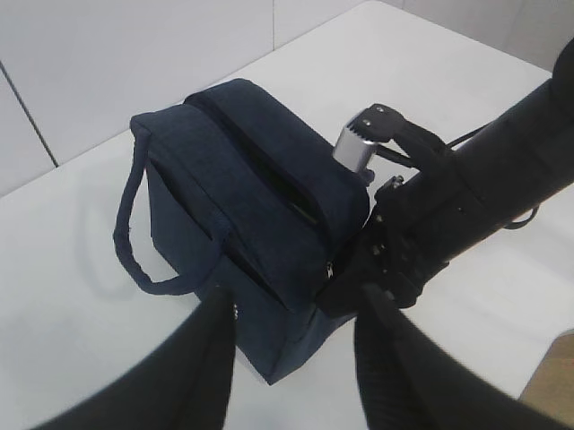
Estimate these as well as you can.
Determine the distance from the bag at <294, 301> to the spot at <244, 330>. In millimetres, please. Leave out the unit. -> 87
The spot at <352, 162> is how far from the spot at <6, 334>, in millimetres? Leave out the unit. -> 377
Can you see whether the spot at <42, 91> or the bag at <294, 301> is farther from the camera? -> spot at <42, 91>
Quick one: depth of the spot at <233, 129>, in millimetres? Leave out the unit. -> 336
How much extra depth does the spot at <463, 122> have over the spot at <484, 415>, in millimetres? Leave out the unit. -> 579
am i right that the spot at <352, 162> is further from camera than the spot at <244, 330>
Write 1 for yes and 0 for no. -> 0
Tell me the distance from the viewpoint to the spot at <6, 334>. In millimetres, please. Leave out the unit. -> 431
